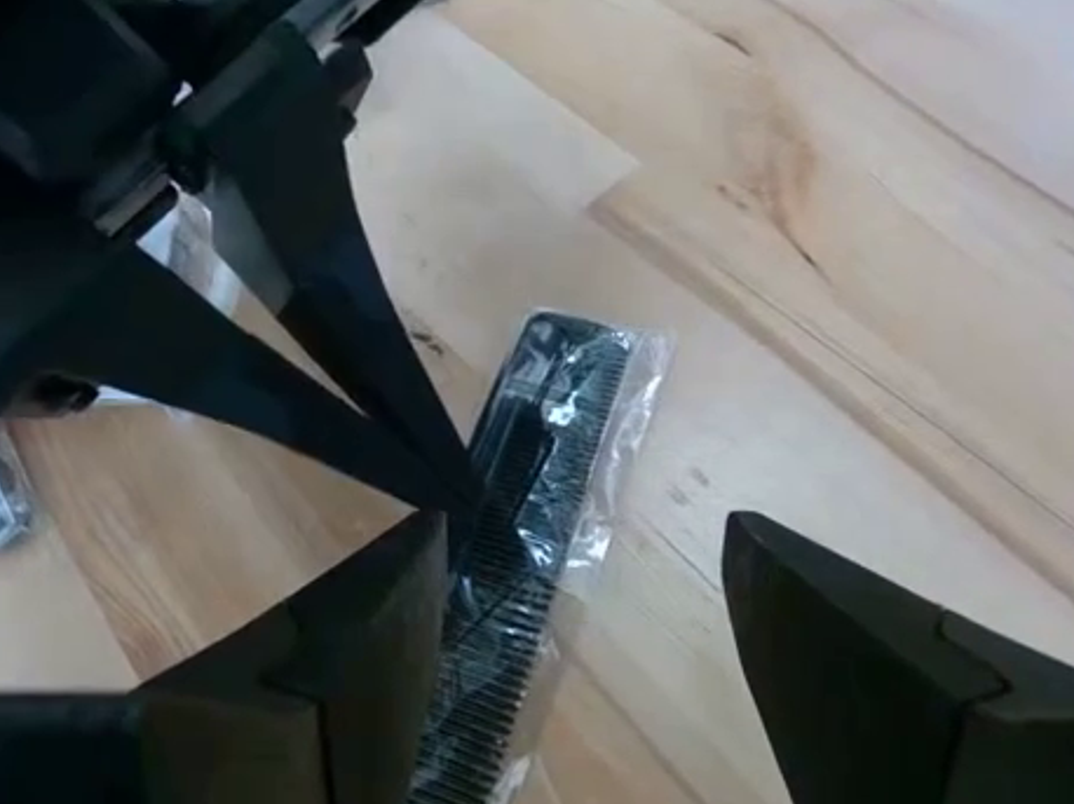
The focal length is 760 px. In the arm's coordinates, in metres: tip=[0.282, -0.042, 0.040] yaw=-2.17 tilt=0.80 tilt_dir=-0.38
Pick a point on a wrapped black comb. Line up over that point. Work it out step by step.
Wrapped black comb: pixel (538, 488)
Spot straight below the gripper: (622, 603)
Error right in the image ≈ -0.017 m
Error up in the image ≈ 0.026 m
Image right, in the arm's axes = (cos(yaw), sin(yaw)) = (cos(-2.17), sin(-2.17)) = (-0.564, -0.826)
Image up, in the arm's axes = (-sin(yaw), cos(yaw)) = (0.826, -0.564)
Move = error right · image right + error up · image up = -0.017 · (-0.564, -0.826) + 0.026 · (0.826, -0.564) = (0.031, -0.001) m
New position = tip + move = (0.282, -0.042) + (0.031, -0.001) = (0.313, -0.043) m
Length of the move = √(0.031² + (-0.001)²) = 0.031 m
Lined up before the move (within 0.02 m)? 0.031 ≥ 0.02, so no
